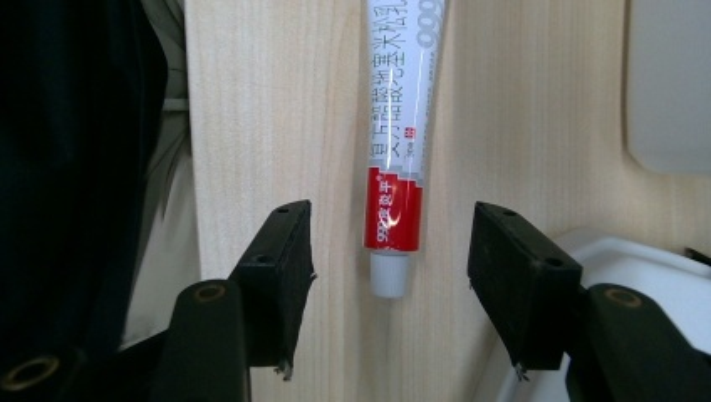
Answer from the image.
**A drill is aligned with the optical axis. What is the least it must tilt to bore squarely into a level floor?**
4°

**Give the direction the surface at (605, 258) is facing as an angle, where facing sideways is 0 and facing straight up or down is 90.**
23°

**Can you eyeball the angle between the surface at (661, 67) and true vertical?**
3°

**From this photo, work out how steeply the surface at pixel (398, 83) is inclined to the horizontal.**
14°

